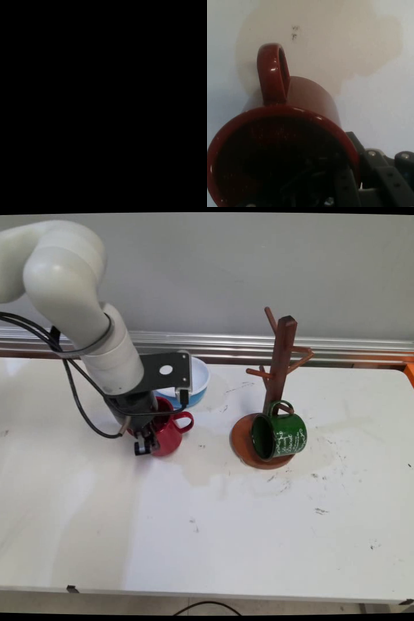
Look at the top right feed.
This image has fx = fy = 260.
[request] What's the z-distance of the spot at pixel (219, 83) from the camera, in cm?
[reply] 27.9cm.
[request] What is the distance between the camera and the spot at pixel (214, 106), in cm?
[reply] 28.3cm.
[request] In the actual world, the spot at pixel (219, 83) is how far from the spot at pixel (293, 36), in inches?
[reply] 3.7in.
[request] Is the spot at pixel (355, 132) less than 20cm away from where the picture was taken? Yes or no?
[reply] No.
